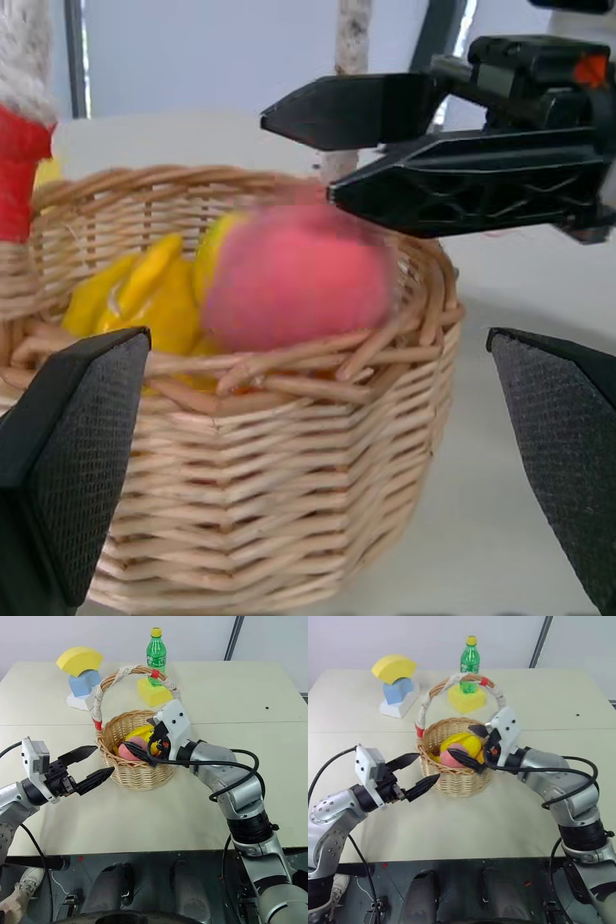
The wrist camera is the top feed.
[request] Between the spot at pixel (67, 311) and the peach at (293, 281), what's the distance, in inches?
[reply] 5.5 inches or so.
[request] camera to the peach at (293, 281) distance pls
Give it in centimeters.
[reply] The camera is 16.2 centimeters from the peach at (293, 281).
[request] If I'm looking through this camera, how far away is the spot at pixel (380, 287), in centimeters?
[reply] 16.1 centimeters from the camera.
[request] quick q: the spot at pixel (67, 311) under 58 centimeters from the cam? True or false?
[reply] true
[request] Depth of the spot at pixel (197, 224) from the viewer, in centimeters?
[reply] Somewhere near 30.1 centimeters.
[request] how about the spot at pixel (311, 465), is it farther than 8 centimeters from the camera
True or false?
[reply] true
